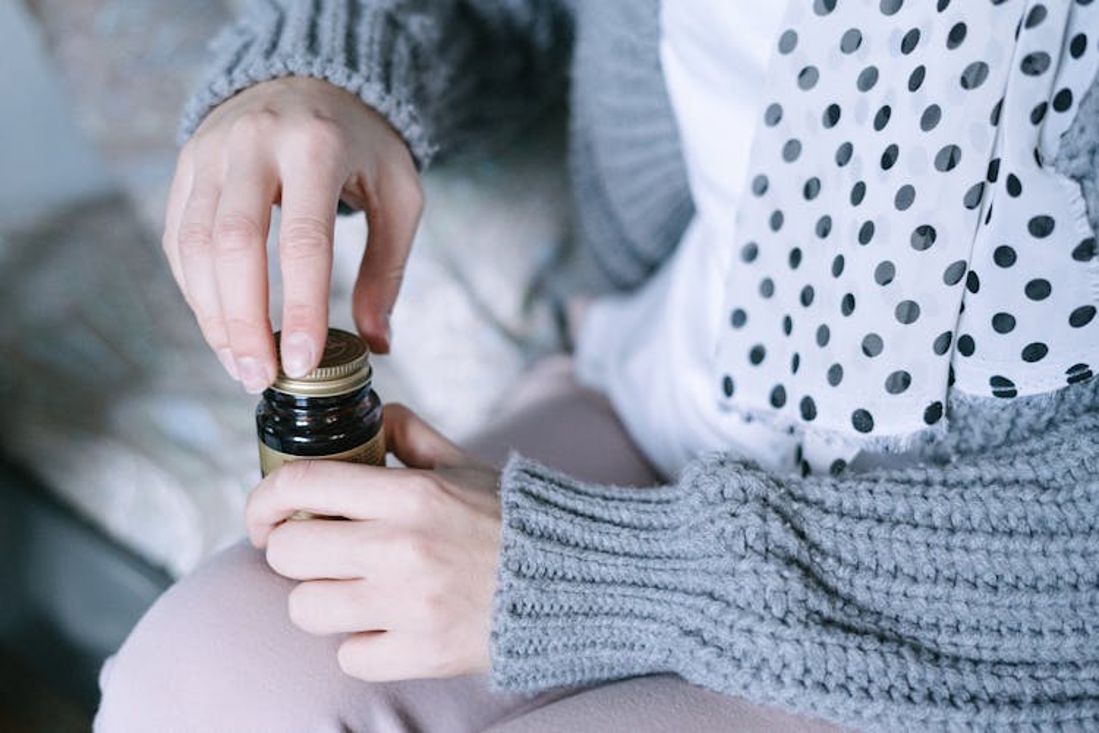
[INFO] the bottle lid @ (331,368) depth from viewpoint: 58.5 centimeters
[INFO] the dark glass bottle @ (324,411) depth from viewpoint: 60.0 centimeters
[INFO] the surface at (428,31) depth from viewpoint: 78.9 centimeters
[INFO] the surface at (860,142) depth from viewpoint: 64.0 centimeters
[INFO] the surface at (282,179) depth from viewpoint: 63.4 centimeters
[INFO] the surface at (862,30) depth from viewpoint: 63.6 centimeters
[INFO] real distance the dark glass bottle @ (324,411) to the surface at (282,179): 10.7 centimeters
